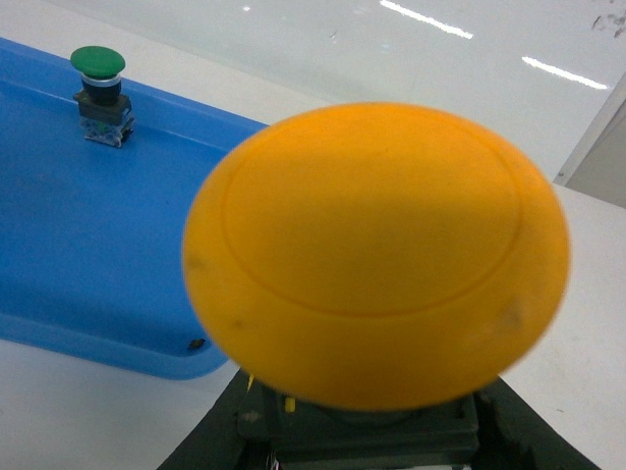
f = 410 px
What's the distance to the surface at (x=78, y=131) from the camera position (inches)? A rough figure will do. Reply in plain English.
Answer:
Its depth is about 15 in.
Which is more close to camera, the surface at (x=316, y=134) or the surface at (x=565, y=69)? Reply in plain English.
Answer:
The surface at (x=316, y=134) is closer.
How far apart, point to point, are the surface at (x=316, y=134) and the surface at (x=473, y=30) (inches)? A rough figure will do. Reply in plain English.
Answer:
Somewhere around 20 in.
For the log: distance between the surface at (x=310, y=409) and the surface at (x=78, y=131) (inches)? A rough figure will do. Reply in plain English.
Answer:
My estimate is 15 in.
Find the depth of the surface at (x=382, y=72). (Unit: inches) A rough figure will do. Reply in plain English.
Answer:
The depth is 21 in.
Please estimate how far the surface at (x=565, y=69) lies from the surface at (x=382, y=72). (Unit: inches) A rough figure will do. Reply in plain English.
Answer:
9 in or so.
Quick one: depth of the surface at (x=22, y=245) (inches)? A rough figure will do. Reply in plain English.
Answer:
That's 11 in.
